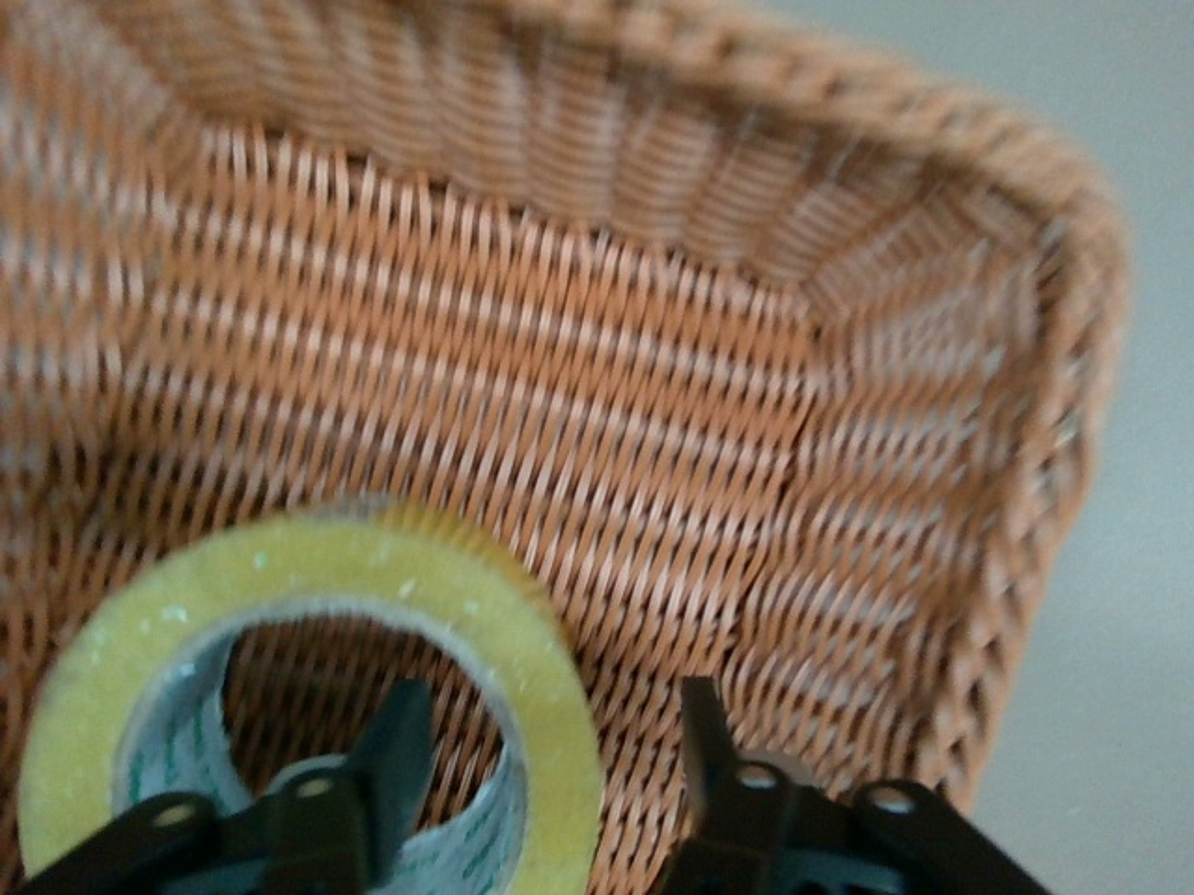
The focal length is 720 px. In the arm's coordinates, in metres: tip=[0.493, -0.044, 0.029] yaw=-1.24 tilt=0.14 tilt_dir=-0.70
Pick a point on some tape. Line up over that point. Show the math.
Tape: pixel (543, 653)
Spot straight below the gripper: (554, 713)
Offset right in the picture ≈ -0.003 m
Offset up in the picture ≈ 0.021 m
Picture right, in the arm's axes = (cos(yaw), sin(yaw)) = (cos(-1.24), sin(-1.24)) = (0.325, -0.946)
Picture up, in the arm's axes = (-sin(yaw), cos(yaw)) = (0.946, 0.325)
Move = offset right × picture right + offset up × picture up = -0.003 × (0.325, -0.946) + 0.021 × (0.946, 0.325) = (0.019, 0.010) m
New position = tip + move = (0.493, -0.044) + (0.019, 0.010) = (0.512, -0.034) m
Distance to move = √(0.019² + 0.010²) = 0.021 m
Lined up to begin with (within 0.02 m)? 0.021 ≥ 0.02, so no
